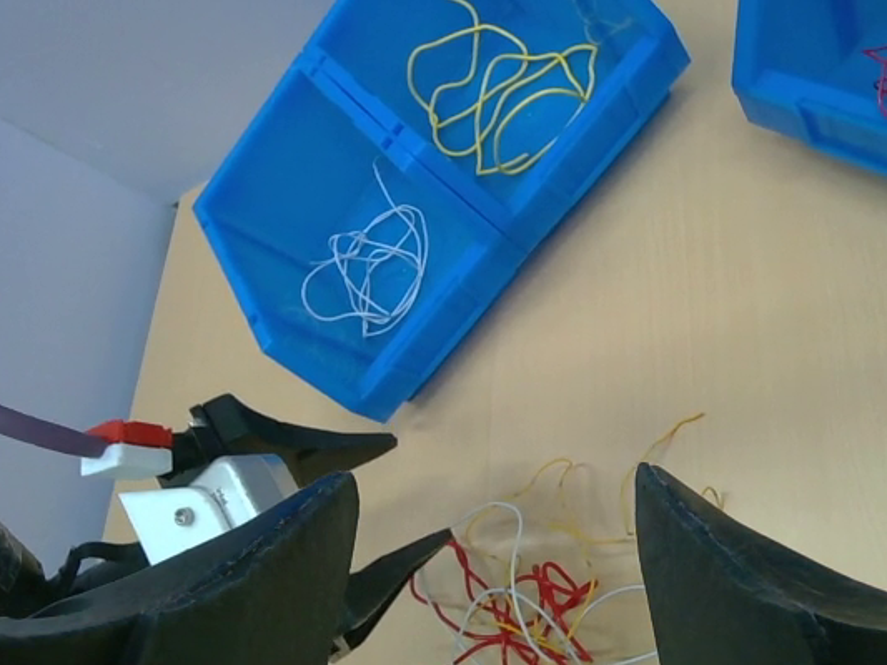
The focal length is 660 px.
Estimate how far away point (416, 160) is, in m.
0.38
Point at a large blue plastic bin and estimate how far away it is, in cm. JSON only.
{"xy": [786, 88], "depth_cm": 31.5}
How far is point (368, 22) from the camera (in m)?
0.49
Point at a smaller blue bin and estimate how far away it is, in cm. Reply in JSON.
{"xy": [293, 187], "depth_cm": 54.1}
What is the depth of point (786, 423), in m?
0.33
